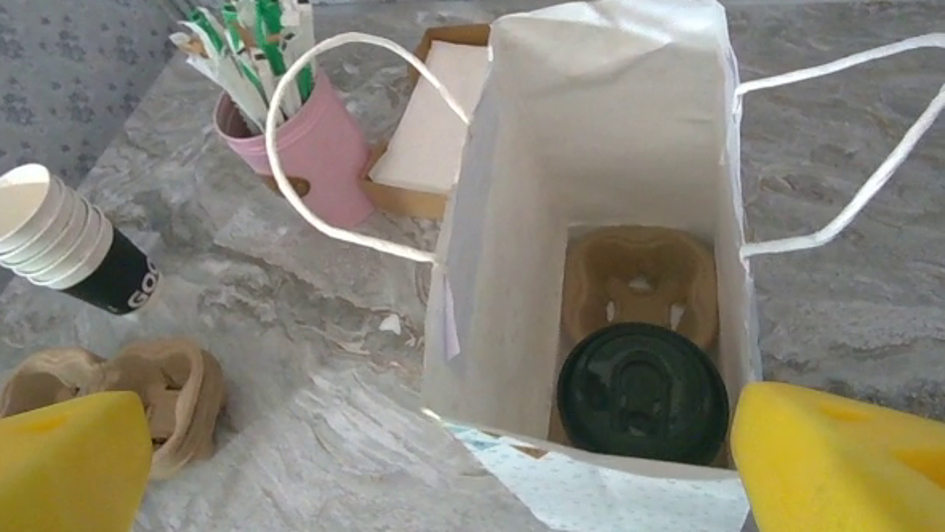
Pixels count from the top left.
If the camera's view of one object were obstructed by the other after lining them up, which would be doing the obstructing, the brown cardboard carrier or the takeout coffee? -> The takeout coffee
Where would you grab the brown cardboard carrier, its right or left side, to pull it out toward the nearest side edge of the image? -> Right
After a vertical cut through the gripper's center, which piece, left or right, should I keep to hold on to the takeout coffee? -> Right
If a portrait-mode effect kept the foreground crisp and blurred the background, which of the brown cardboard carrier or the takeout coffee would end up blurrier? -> The brown cardboard carrier
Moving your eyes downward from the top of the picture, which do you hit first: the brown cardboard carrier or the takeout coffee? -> The brown cardboard carrier
